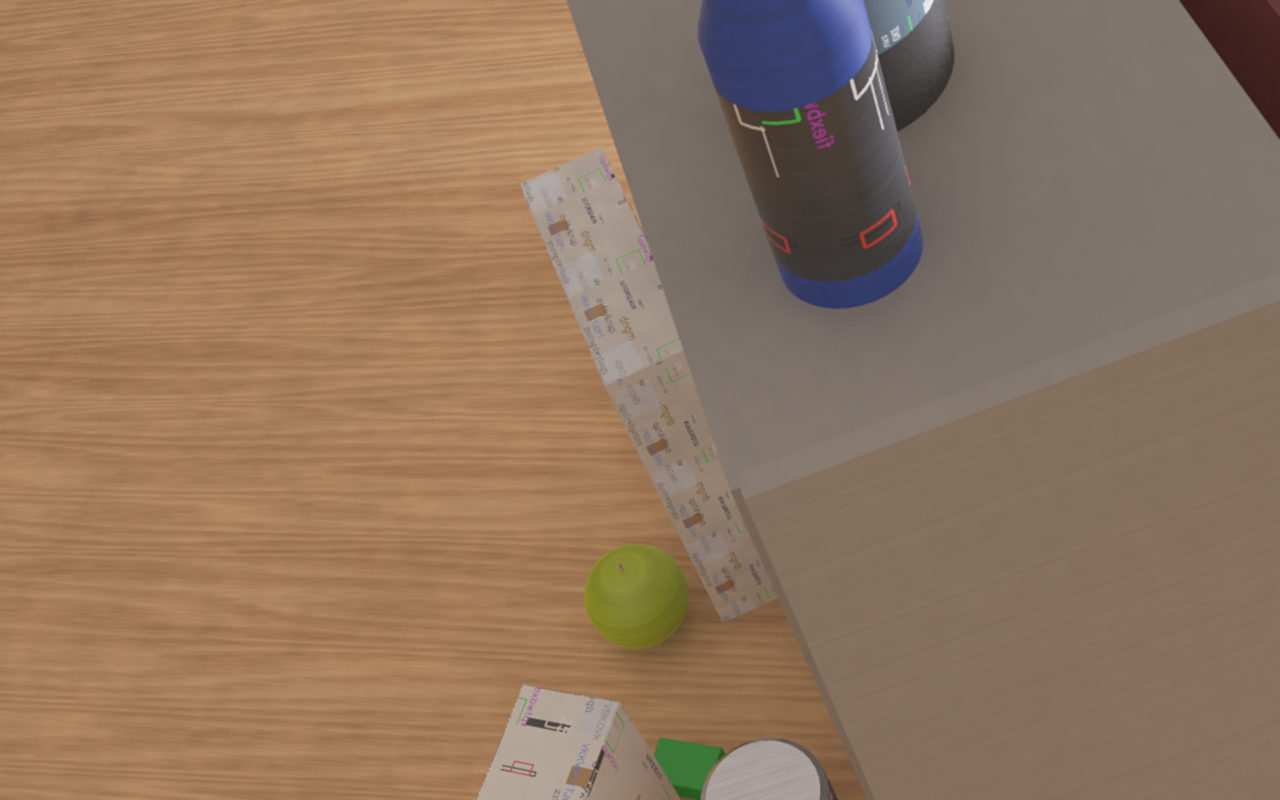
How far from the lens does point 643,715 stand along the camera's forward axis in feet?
3.909

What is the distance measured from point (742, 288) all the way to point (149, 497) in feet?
2.957

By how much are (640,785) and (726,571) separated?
0.181 meters

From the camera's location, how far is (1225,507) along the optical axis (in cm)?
67.4

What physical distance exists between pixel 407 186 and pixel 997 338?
3.403 feet

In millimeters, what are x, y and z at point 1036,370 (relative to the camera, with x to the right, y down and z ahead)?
(132, -10, 602)

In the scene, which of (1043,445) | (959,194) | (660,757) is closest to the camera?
(1043,445)

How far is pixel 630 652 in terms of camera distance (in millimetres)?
1224

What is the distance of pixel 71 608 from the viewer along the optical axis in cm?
139.8

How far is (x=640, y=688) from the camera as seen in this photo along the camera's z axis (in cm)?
120.5

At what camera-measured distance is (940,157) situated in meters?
0.675

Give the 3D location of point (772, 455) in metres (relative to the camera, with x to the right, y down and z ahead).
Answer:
(0.045, 0.019, 0.613)

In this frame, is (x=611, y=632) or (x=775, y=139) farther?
(x=611, y=632)

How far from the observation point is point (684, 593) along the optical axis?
1197 mm

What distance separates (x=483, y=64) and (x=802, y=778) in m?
0.866

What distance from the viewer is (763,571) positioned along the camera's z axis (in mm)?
1189

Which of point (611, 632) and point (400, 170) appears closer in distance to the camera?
point (611, 632)
